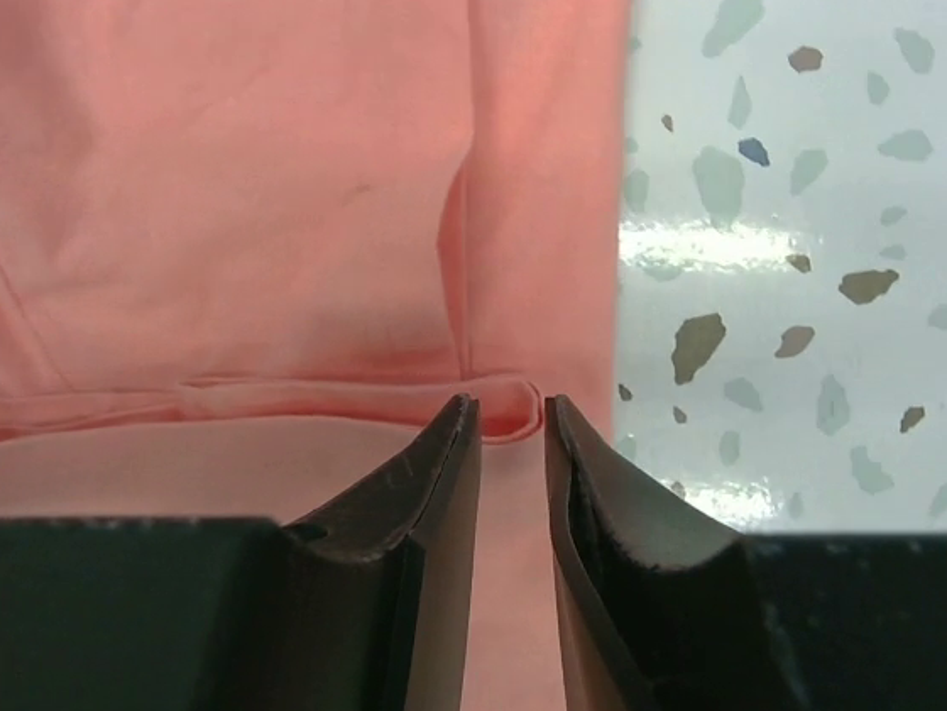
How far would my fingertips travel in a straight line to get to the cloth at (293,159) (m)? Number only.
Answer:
0.102
